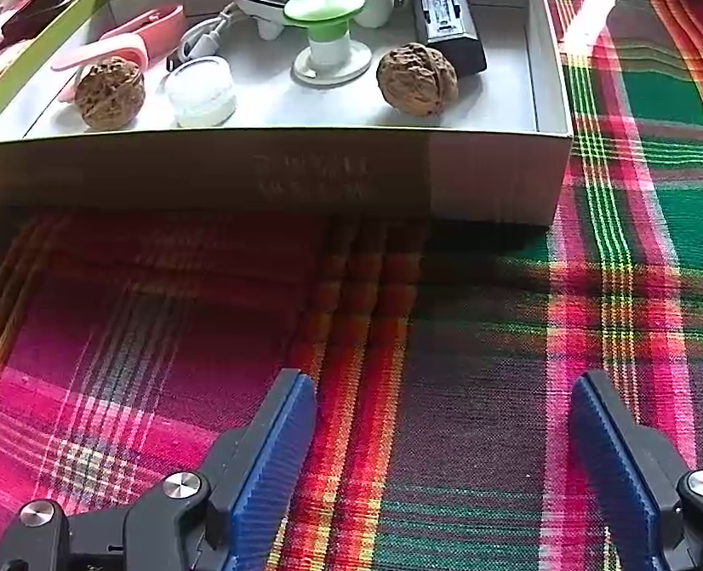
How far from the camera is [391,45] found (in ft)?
0.694

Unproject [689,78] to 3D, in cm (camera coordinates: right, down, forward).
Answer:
(15.0, -9.3, 18.6)

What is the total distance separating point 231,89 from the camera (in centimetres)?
19.2

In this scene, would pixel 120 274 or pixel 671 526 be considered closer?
pixel 671 526

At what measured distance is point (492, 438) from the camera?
0.117 metres

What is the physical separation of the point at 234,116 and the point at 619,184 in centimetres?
14.7

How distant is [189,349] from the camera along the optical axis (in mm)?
143

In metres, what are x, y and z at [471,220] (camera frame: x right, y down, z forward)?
(0.035, -0.019, 0.152)

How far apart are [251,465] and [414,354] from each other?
0.060 metres

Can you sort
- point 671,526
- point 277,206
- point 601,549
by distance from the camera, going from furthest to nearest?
point 277,206
point 601,549
point 671,526

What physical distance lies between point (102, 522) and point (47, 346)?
0.308ft

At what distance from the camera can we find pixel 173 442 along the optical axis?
128 millimetres

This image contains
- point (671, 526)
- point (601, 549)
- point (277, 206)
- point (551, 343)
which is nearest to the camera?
point (671, 526)

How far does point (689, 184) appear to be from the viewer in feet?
0.490

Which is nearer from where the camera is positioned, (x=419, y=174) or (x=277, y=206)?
(x=419, y=174)

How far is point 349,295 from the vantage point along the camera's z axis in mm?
145

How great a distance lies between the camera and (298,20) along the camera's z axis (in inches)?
7.07

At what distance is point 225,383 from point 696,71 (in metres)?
0.233

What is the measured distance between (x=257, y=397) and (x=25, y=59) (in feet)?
0.684

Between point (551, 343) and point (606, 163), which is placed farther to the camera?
point (606, 163)

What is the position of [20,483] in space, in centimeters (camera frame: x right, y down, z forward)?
(-10.0, 5.9, 12.4)

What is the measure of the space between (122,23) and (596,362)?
30.5 centimetres

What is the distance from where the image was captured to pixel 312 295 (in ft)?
0.481
